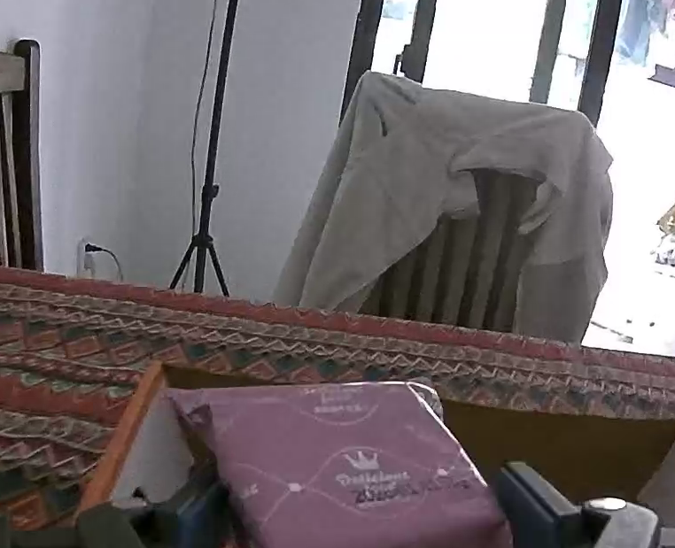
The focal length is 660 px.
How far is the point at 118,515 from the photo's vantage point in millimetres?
95

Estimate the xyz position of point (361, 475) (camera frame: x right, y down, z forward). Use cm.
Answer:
(0.5, 4.3, 13.8)

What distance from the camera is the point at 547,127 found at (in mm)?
1130

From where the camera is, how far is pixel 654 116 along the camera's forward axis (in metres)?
3.416

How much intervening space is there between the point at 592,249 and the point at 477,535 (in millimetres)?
1097

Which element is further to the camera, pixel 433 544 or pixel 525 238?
pixel 525 238

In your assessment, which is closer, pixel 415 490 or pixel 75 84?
pixel 415 490

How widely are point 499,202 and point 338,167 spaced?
0.979ft

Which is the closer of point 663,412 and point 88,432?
point 88,432

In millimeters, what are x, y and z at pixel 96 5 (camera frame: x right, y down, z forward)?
(-546, -610, 1346)

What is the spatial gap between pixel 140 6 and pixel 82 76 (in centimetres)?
39.9

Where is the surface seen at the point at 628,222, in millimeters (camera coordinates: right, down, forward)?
(1684, -315, 3592)

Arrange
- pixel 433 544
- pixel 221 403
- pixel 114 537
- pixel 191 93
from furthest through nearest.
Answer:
pixel 191 93 > pixel 221 403 > pixel 433 544 > pixel 114 537

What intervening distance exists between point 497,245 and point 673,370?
1.887ft

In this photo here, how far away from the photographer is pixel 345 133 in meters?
1.199

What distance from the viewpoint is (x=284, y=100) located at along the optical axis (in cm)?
185.3

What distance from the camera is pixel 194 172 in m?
1.825

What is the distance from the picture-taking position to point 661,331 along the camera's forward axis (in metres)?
3.096

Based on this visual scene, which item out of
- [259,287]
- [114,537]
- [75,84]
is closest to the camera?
[114,537]

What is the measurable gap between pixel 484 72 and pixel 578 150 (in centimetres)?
98.0

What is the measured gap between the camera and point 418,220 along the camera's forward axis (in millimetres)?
1173

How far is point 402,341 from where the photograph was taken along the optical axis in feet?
2.000

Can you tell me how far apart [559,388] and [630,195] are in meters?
3.371
